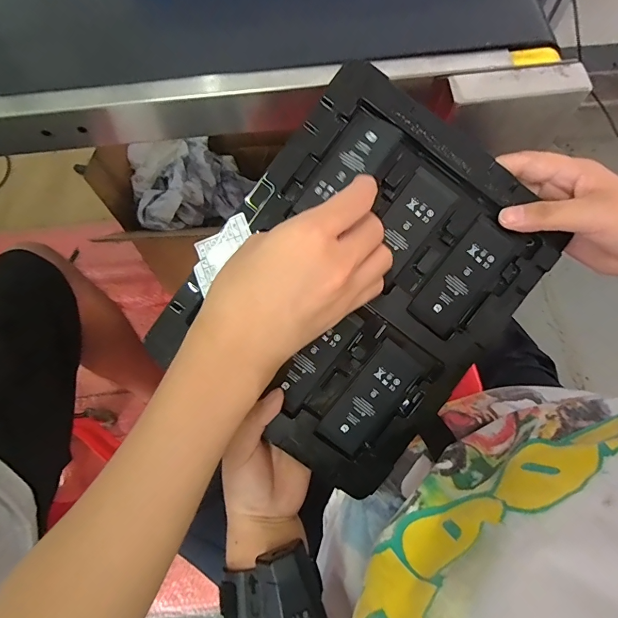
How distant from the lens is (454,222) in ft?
0.994

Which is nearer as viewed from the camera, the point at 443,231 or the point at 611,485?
the point at 611,485

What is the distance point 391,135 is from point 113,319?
0.622 meters

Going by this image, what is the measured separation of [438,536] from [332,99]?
0.987 feet

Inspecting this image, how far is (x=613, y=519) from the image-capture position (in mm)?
167

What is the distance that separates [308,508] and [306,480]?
0.306 feet

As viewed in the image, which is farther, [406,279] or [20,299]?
[20,299]

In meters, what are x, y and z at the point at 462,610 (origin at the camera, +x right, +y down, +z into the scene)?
(0.065, 0.127, 0.165)

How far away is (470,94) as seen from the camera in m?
0.353

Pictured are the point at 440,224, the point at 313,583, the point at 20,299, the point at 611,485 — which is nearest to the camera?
the point at 611,485

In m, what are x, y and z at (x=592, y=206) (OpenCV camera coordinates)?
(0.191, -0.069, 0.264)

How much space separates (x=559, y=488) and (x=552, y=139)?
148.3 cm

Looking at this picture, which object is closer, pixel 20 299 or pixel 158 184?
pixel 20 299

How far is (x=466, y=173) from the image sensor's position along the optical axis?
29.5cm

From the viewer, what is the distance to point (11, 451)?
0.466 metres

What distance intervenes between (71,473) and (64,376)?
52.1cm

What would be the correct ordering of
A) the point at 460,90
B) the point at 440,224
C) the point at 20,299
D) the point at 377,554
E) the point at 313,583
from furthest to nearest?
the point at 20,299 → the point at 460,90 → the point at 440,224 → the point at 313,583 → the point at 377,554

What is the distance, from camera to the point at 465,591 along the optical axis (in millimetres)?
171

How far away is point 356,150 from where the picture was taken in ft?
0.972

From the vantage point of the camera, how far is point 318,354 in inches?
12.12

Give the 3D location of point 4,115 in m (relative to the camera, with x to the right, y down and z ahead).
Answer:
(-0.281, -0.179, 0.362)

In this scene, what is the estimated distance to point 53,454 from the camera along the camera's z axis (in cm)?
52.3

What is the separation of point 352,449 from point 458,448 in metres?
0.080
